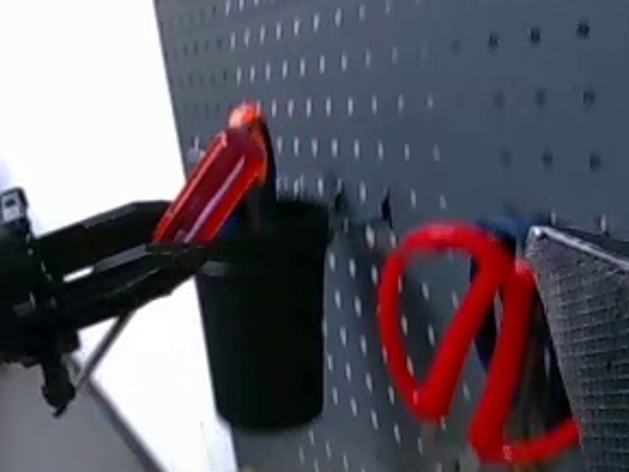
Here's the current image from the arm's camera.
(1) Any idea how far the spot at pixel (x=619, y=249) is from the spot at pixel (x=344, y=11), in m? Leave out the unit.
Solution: 0.363
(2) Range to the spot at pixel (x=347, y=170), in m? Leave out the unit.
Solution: 0.475
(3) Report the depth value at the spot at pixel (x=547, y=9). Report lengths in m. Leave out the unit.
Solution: 0.326
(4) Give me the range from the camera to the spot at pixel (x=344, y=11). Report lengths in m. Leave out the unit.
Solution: 0.439
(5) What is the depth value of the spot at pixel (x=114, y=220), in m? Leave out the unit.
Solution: 0.393
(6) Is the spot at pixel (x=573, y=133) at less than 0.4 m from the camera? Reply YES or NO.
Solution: YES.
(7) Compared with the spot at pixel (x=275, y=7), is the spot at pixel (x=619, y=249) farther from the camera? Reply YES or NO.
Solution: NO.
